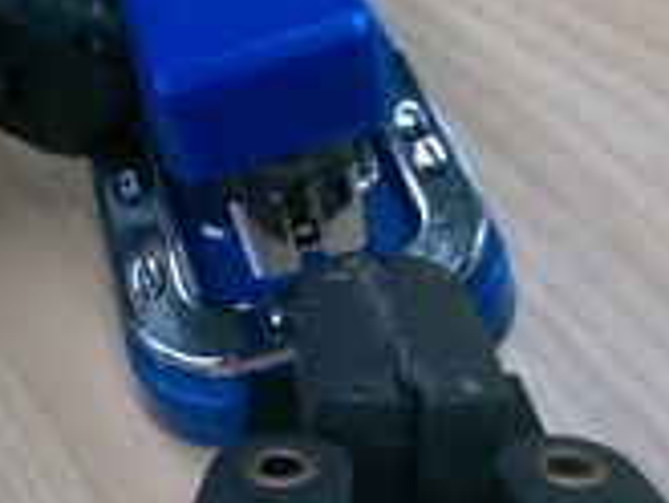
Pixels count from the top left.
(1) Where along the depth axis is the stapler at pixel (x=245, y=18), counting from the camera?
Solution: 88 millimeters
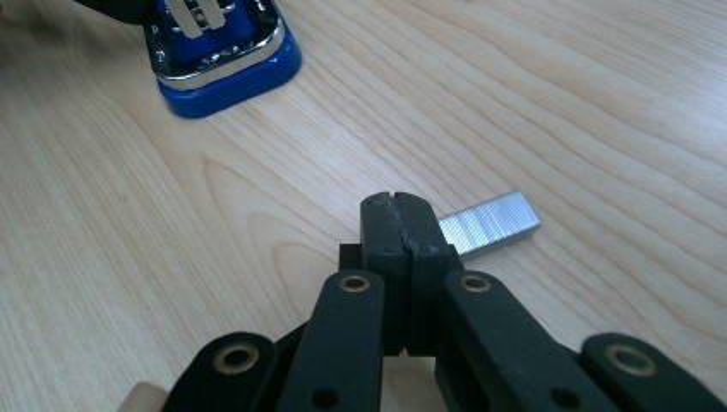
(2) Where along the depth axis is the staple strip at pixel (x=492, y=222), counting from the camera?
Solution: 107 millimeters
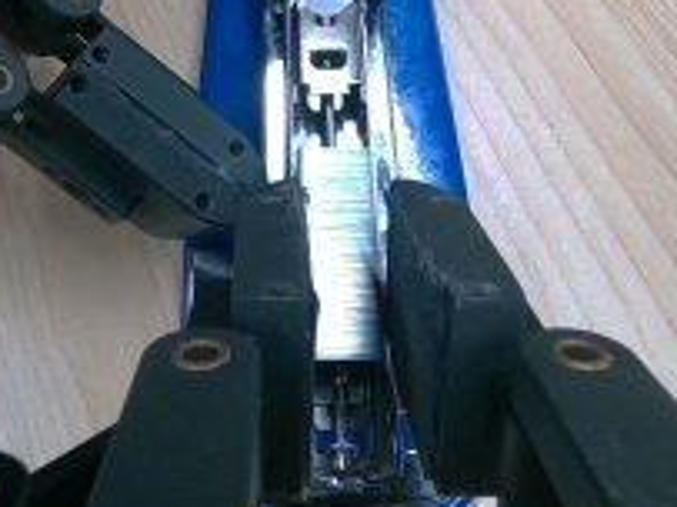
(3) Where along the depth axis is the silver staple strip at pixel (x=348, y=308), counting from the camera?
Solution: 96 millimeters
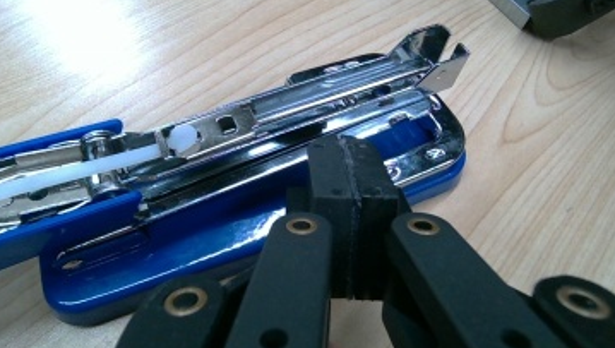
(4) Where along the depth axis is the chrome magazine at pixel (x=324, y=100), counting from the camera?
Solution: 109 millimeters
